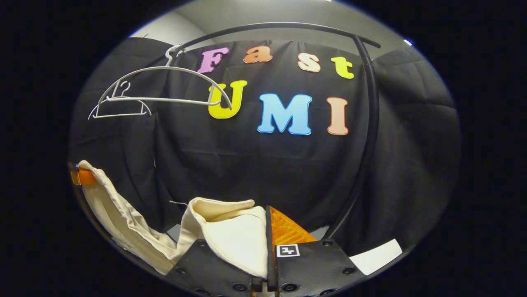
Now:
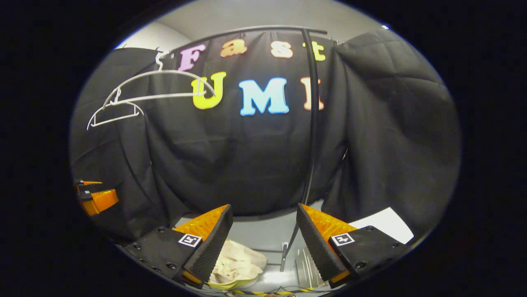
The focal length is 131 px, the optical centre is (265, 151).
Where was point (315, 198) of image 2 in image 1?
[322, 224]
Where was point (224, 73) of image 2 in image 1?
[245, 82]
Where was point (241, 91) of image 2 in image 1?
[261, 105]
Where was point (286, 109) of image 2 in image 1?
[308, 132]
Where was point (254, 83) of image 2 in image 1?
[276, 98]
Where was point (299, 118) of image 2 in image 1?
[320, 143]
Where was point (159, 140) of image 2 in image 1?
[166, 144]
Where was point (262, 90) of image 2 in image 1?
[285, 106]
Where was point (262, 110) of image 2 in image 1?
[281, 129]
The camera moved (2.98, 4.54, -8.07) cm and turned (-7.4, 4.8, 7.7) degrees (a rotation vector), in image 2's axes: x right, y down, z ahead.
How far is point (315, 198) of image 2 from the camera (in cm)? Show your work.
In image 1: (322, 224)
Lens distortion: too large to triangulate
Depth ≈ 120.4 cm
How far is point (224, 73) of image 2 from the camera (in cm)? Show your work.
In image 1: (245, 82)
Lens distortion: too large to triangulate
Depth ≈ 74.9 cm
